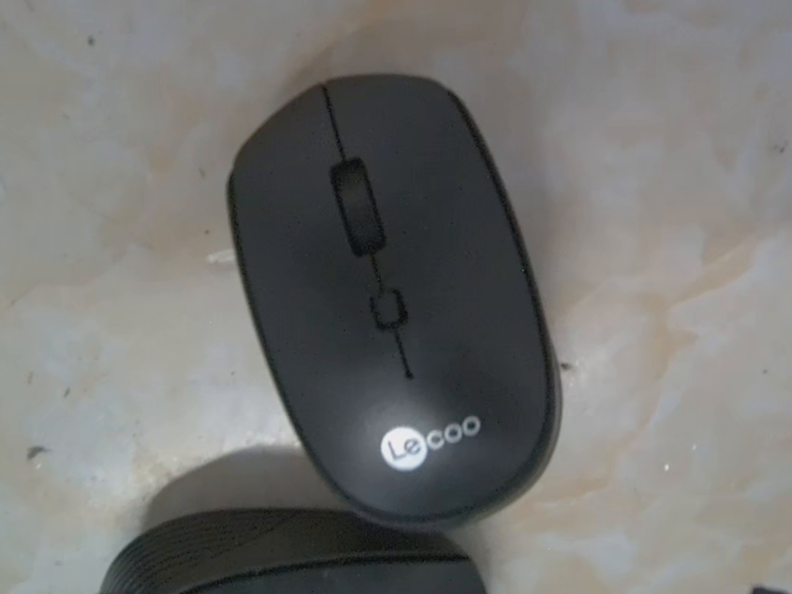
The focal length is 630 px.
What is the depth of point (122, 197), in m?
0.138
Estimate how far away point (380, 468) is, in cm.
12.4
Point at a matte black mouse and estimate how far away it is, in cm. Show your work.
Location: (390, 286)
Opposite edges: (322, 84), (466, 518)
Apparent span = sqrt((466 - 322)**2 + (518 - 84)**2) = 457 px
Real span ~ 8.5 cm
Depth = focal length * real span / apparent span = 630 * 8.5 / 457 = 11.7 cm
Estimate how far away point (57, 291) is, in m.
0.143
